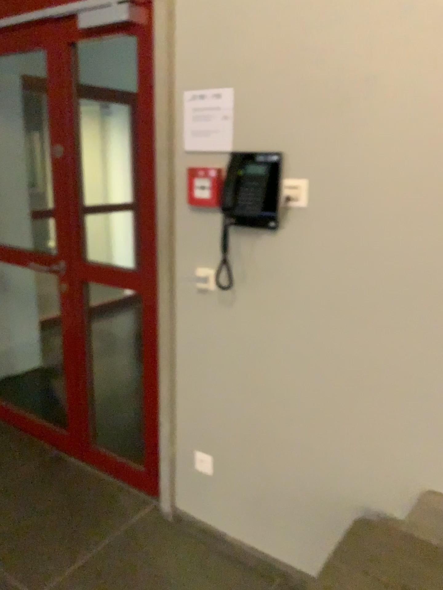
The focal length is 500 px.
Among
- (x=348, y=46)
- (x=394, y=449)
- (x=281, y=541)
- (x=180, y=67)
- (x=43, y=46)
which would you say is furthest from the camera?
(x=43, y=46)

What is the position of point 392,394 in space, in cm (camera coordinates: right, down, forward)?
(54, 33, 158)

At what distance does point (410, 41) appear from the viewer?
4.43ft

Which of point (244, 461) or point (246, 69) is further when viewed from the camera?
point (244, 461)

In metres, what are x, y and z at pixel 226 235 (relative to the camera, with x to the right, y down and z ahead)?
(0.02, -0.19, 1.82)

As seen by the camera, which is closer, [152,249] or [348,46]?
[348,46]

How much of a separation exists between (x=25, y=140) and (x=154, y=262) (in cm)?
196

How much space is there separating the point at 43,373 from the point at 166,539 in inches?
74.8

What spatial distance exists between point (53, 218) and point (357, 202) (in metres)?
1.49

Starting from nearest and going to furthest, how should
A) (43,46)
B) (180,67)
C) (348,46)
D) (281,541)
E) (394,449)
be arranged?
(348,46) < (394,449) < (180,67) < (281,541) < (43,46)

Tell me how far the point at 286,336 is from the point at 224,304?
0.27 metres

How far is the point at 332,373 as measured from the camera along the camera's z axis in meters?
1.69

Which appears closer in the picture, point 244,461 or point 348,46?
point 348,46

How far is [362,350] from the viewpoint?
5.29ft

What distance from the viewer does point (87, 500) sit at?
7.77 feet

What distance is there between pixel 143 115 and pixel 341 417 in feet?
4.29

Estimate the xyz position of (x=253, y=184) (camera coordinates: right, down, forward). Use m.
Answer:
(0.11, -0.33, 1.61)

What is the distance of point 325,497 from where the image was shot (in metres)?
1.80

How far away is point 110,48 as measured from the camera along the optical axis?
172 inches

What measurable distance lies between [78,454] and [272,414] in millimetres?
1300

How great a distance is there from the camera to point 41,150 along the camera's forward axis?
346 centimetres

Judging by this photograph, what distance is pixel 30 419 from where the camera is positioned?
9.85 ft

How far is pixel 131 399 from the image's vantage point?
11.3 ft
